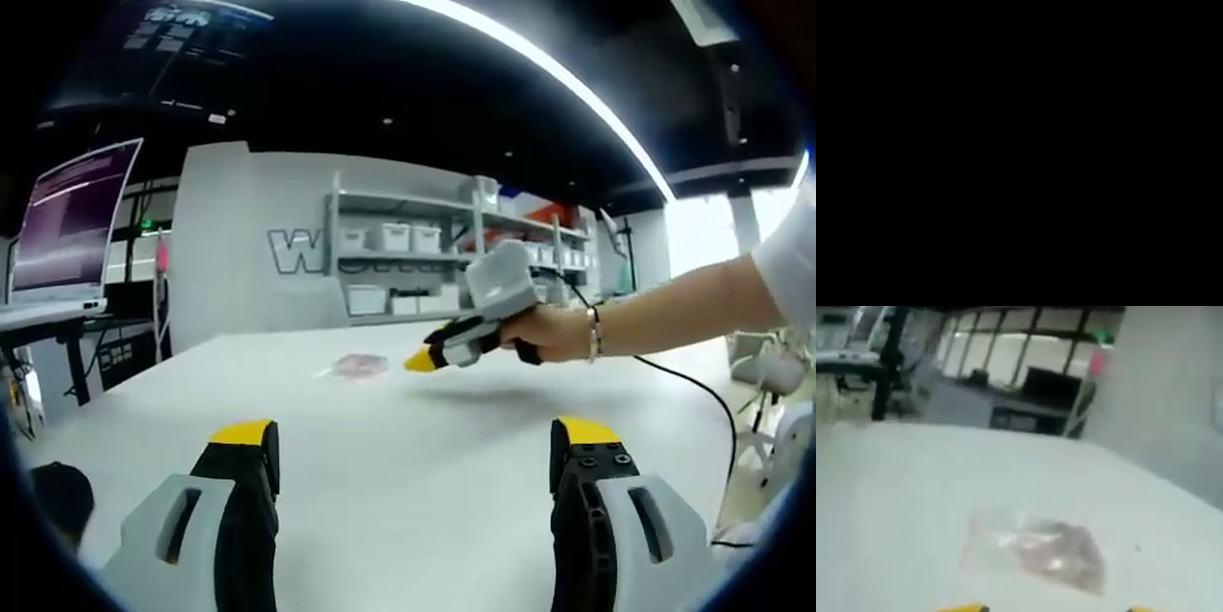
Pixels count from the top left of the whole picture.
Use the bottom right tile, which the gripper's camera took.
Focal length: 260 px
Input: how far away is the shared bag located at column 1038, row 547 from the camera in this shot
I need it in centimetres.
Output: ~24.1 cm.
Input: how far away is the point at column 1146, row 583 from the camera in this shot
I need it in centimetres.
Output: ~22.1 cm.
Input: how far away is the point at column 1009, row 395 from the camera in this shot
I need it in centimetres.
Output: ~241.6 cm.
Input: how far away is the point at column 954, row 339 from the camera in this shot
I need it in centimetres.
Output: ~512.6 cm.
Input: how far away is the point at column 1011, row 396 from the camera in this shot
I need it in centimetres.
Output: ~241.9 cm.
